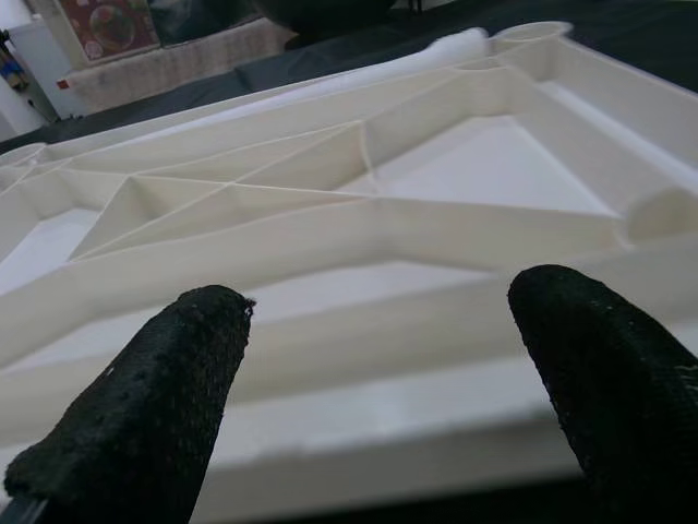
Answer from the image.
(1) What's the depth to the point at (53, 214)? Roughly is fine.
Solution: 33 centimetres
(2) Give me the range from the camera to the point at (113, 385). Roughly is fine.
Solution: 6 centimetres
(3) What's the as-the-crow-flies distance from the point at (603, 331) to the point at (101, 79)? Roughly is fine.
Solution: 112 centimetres
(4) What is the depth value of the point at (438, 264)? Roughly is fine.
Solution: 17 centimetres
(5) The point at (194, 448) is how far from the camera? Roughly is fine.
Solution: 7 centimetres
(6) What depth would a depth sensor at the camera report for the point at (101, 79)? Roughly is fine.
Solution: 93 centimetres
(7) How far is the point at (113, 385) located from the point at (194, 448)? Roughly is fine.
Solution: 2 centimetres
